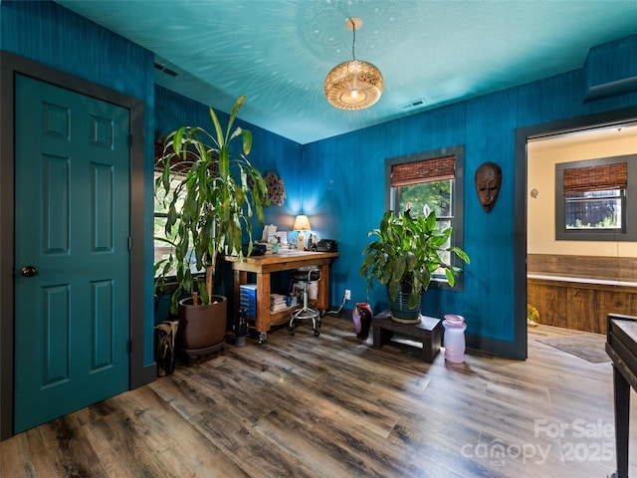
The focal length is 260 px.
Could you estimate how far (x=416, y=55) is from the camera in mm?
2141

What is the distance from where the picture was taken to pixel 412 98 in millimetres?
2834

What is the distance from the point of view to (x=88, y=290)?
1845 mm

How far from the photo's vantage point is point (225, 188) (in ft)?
7.39

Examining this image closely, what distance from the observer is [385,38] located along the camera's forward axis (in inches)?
77.2

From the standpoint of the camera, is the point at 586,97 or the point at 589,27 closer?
the point at 589,27

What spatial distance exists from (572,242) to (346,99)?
423cm

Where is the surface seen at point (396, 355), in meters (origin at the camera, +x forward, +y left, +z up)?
(2.65, -0.79, -1.17)

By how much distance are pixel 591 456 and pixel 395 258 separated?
171 centimetres

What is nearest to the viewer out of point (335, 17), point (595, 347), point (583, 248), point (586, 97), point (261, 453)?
point (261, 453)

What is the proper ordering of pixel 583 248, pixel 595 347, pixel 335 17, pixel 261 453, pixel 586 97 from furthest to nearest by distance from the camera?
pixel 583 248 > pixel 595 347 > pixel 586 97 > pixel 335 17 > pixel 261 453

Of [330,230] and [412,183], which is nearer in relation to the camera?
[412,183]

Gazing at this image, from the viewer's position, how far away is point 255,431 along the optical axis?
1604mm

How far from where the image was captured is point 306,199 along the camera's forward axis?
4359 mm

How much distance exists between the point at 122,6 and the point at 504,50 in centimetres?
278

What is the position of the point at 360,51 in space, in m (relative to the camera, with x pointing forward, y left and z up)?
(2.11, -0.34, 1.51)

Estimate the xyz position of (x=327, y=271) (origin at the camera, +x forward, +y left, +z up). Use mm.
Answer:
(3900, -141, -481)

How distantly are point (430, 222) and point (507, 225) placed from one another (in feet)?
2.59

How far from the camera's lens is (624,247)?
3.58 metres

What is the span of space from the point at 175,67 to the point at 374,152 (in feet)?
7.95

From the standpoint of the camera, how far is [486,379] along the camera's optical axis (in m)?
2.19

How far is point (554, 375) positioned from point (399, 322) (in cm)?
131
